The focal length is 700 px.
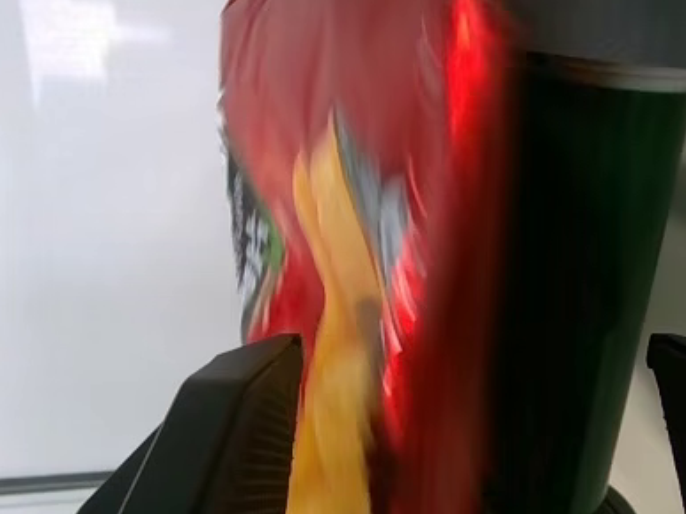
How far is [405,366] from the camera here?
77mm

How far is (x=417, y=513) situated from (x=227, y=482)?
0.088 feet

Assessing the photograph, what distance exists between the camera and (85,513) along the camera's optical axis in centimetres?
6.7

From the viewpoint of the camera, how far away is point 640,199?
3.33 inches

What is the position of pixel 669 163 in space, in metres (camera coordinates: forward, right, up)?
(0.085, 0.041, 0.012)

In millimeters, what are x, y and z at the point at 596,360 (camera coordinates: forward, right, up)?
(92, 34, -14)

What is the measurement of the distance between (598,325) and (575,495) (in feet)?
0.088

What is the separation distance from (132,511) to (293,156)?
0.077 m

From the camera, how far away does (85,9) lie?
0.691 m

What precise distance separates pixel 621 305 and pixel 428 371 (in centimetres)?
3.1

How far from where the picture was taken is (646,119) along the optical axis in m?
0.078

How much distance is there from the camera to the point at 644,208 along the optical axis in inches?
3.36

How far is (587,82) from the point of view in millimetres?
75

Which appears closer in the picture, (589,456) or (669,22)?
(669,22)

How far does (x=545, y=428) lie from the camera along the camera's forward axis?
0.095 meters

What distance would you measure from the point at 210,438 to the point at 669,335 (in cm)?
6.7

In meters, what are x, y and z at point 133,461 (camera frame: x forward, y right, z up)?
(0.071, -0.021, -0.021)

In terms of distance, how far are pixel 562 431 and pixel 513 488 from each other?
0.48 inches

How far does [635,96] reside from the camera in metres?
0.075
